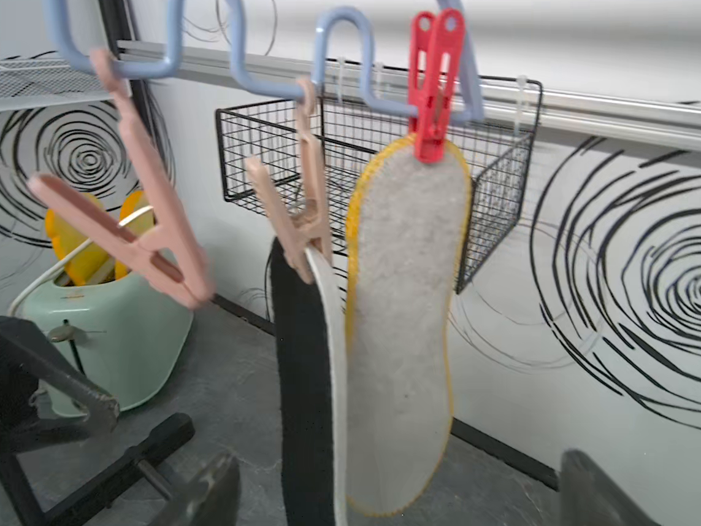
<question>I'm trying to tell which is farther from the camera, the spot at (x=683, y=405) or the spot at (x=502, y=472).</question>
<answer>spot at (x=502, y=472)</answer>
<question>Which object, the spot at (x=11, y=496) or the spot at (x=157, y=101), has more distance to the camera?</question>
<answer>spot at (x=157, y=101)</answer>
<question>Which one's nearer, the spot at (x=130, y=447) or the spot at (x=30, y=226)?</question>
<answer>spot at (x=130, y=447)</answer>
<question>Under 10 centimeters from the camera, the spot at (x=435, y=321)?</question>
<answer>Nope.</answer>
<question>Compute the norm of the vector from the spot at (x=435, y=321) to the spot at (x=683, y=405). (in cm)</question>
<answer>39.2</answer>
